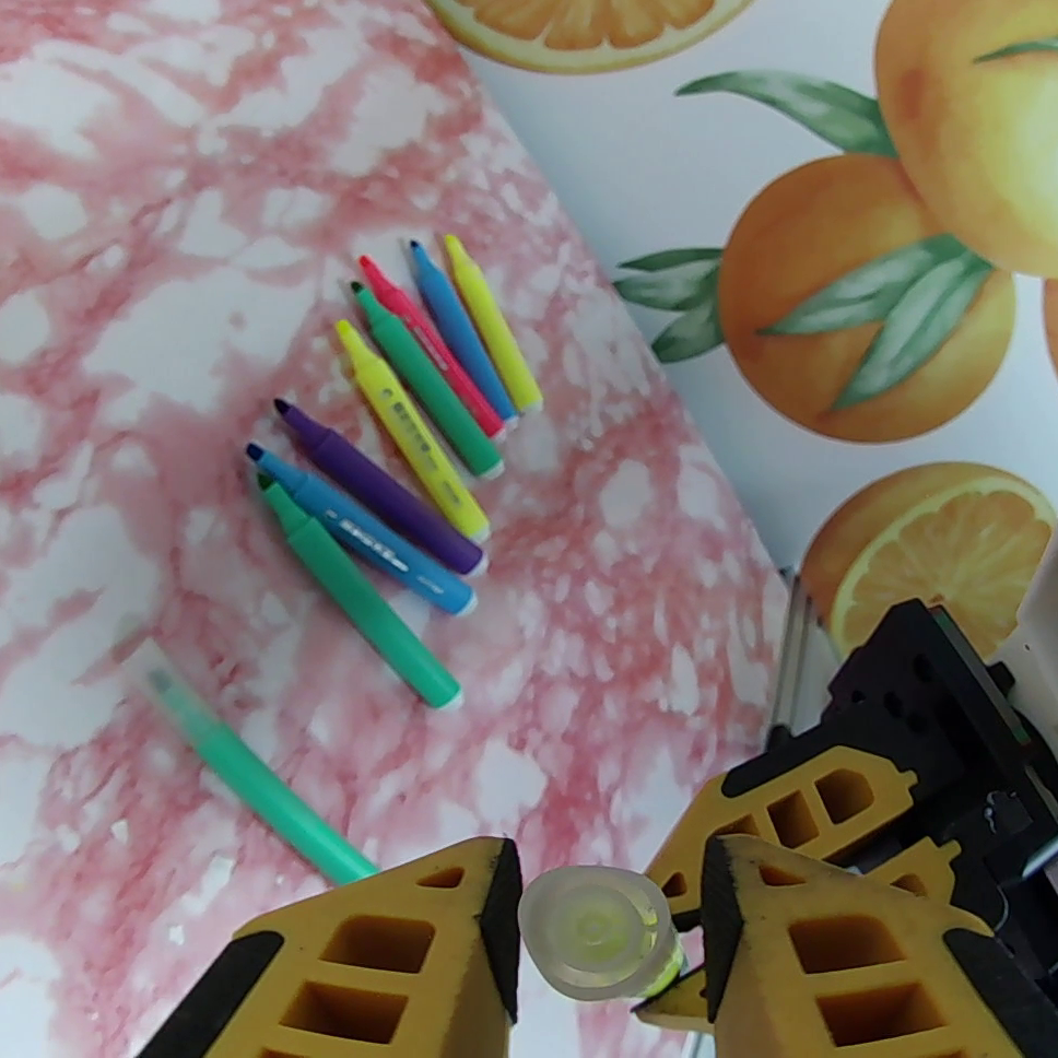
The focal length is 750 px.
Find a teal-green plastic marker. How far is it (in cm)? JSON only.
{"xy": [324, 559], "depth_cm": 26.4}
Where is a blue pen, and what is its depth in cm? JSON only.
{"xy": [343, 516], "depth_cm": 27.6}
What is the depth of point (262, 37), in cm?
33.5
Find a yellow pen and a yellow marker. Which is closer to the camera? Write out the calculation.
Yellow pen: pixel (391, 402), depth ≈ 32.4 cm
Yellow marker: pixel (493, 329), depth ≈ 40.6 cm
Depths: 32.4 < 40.6
Answer: yellow pen
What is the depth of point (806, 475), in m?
0.692
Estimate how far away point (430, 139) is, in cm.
45.2
